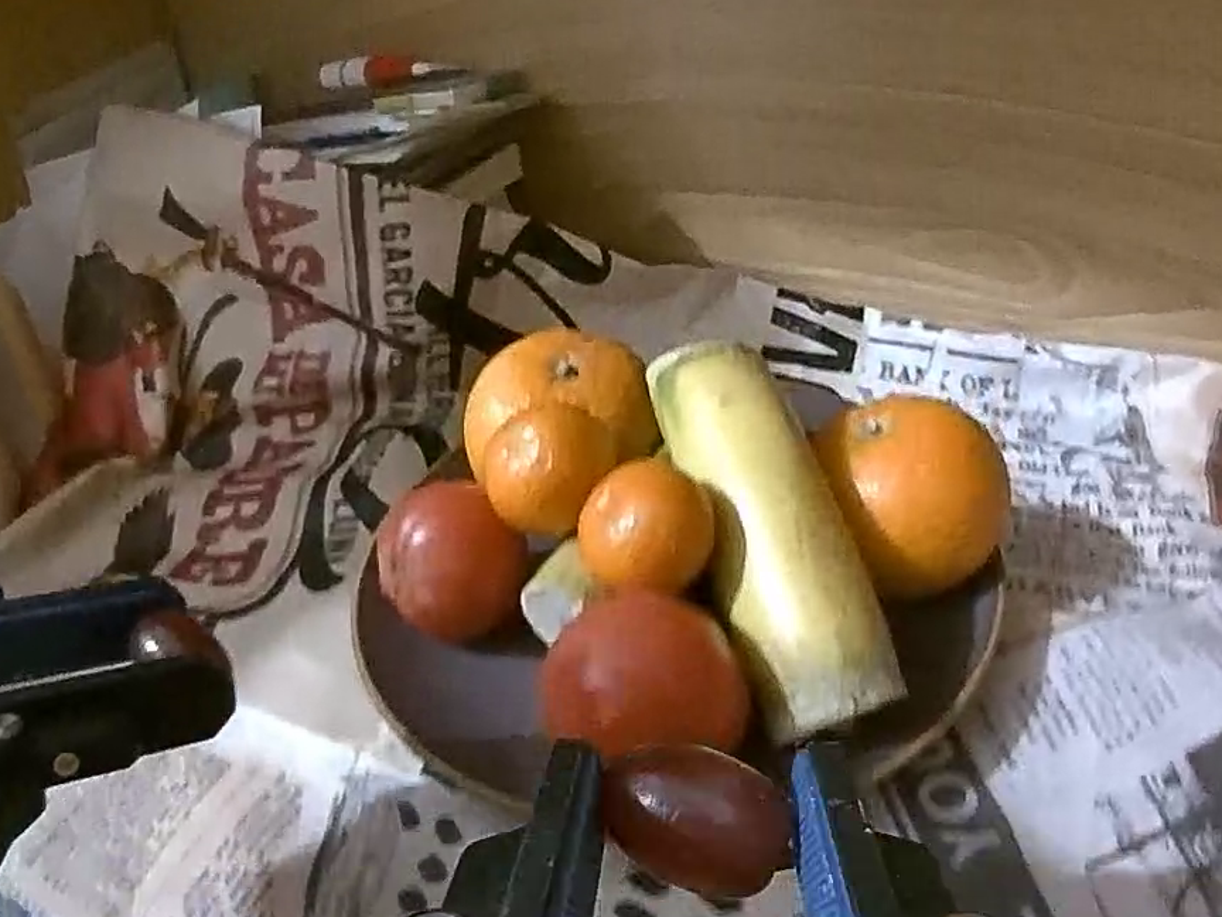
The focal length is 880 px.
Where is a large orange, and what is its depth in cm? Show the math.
Location: (914, 473)
Edge pixels: (883, 399), (965, 578)
Size in the image = √((965 − 883)² + (578 − 399)²) = 197 px
Real size ≈ 5.5 cm
Distance = focal length × real size / size in the image = 880 × 5.5 / 197 = 24.6 cm
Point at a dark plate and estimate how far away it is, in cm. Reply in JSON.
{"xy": [467, 704], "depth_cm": 23.1}
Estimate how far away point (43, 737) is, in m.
0.117
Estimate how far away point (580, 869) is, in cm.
9.7
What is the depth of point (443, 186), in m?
0.344
